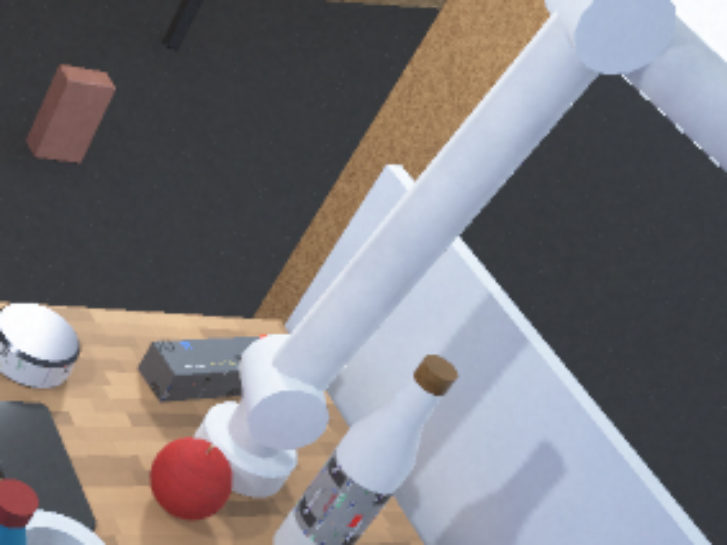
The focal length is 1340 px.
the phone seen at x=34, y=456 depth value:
109.6 cm
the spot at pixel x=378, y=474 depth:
110.7 cm
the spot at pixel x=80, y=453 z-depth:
114.1 cm
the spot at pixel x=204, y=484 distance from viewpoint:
110.9 cm
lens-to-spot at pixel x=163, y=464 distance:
111.6 cm
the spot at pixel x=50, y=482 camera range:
108.2 cm
